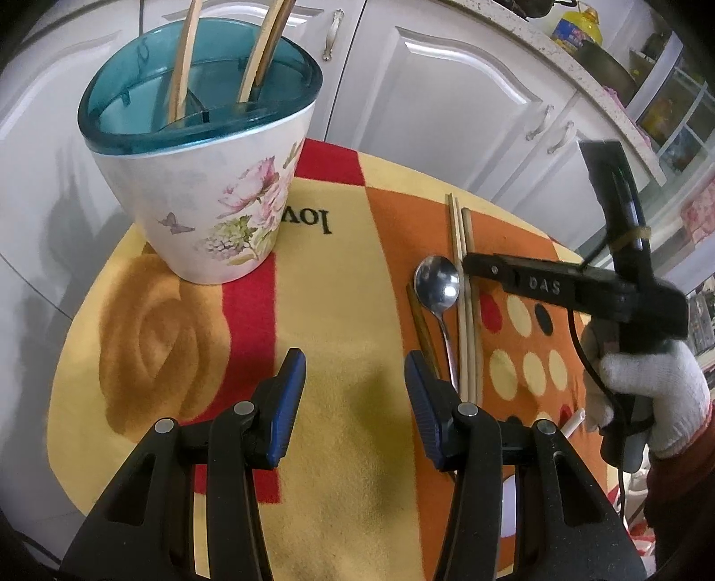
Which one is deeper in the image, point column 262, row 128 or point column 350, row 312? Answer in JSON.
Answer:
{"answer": "point column 350, row 312"}
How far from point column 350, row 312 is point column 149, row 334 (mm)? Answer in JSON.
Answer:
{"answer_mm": 133}
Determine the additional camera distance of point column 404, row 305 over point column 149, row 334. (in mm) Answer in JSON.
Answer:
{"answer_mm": 57}
